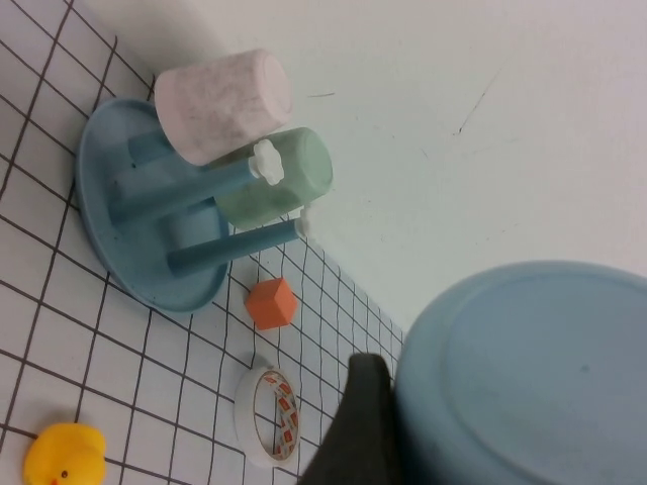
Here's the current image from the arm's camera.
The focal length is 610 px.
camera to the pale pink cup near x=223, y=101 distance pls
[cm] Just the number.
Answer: 45.6
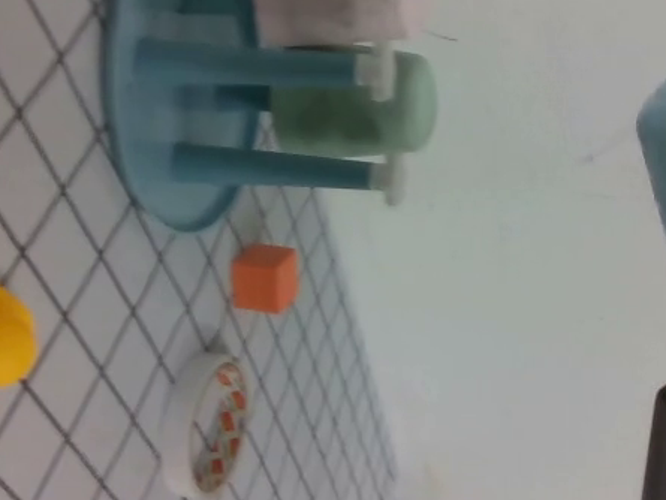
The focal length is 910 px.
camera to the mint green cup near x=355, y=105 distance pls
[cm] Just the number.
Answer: 52.7
